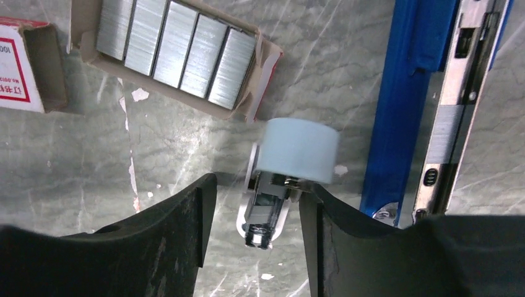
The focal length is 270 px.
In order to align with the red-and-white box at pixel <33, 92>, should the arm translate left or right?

Left

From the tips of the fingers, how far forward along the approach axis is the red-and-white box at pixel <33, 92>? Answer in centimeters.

1.3cm

